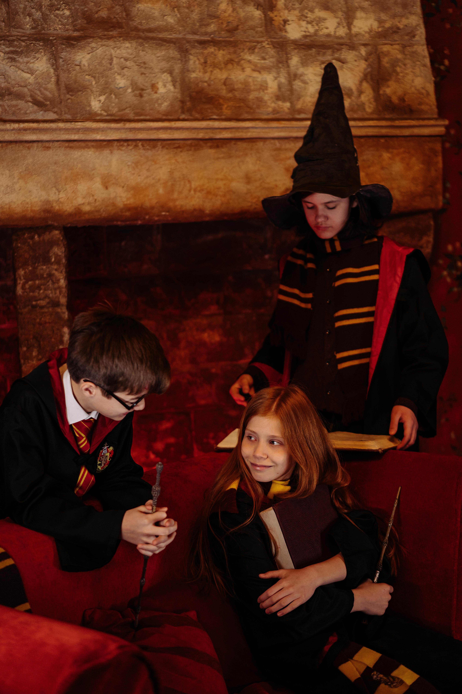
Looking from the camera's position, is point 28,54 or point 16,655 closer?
point 16,655

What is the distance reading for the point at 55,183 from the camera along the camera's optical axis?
237cm

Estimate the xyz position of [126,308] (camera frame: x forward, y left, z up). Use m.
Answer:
(2.90, 0.51, 0.19)

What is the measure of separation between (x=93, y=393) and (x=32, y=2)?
5.87ft

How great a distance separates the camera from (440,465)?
161 cm

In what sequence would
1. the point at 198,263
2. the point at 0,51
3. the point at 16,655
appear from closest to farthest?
the point at 16,655
the point at 0,51
the point at 198,263

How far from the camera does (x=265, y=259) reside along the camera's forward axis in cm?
304

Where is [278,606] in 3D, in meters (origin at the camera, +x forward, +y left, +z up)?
(1.34, -0.11, -0.59)

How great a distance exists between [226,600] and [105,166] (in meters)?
1.71

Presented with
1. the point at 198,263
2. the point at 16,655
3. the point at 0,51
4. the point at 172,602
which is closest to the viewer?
the point at 16,655

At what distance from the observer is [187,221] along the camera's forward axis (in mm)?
2535

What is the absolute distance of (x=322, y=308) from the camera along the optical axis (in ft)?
6.94

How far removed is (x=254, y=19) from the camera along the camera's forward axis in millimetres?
2547

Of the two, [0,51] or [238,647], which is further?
[0,51]

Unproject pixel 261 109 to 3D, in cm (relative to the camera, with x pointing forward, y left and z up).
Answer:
(256, -13, 102)

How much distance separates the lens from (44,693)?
0.72 m

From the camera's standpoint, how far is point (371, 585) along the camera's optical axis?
1509 mm

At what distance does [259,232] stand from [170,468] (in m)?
1.54

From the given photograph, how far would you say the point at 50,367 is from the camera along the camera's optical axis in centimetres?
145

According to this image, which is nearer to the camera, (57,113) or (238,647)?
(238,647)

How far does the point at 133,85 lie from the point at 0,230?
33.6 inches

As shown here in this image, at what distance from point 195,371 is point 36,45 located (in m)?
1.58

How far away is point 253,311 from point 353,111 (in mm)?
1049
